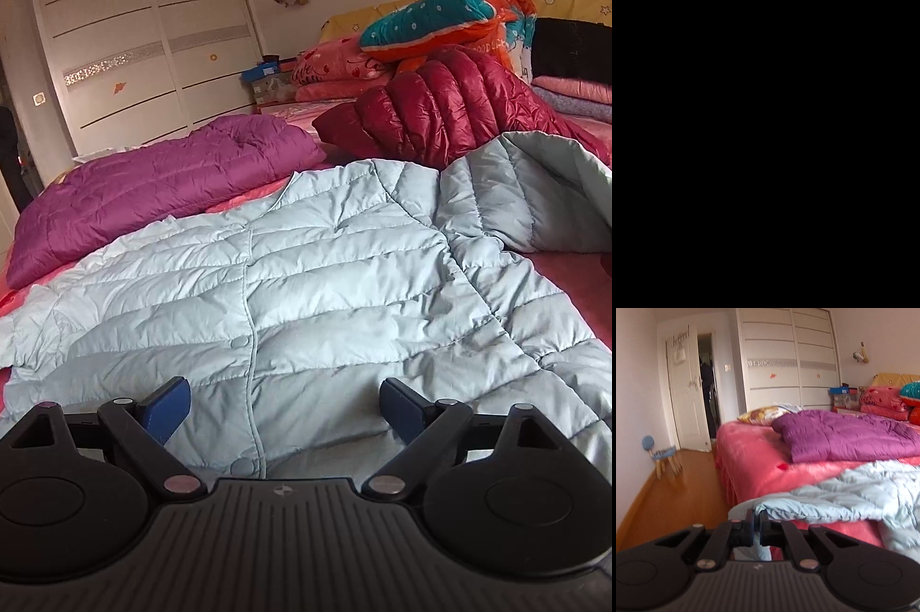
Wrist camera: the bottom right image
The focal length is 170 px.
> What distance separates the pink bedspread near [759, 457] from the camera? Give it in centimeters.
48.8 centimeters
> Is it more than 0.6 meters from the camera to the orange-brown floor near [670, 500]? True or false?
true
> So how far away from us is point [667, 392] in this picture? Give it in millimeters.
2173 millimeters
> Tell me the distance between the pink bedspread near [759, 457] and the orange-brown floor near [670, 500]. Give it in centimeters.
102.0 centimeters
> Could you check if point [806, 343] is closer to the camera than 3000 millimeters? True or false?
true
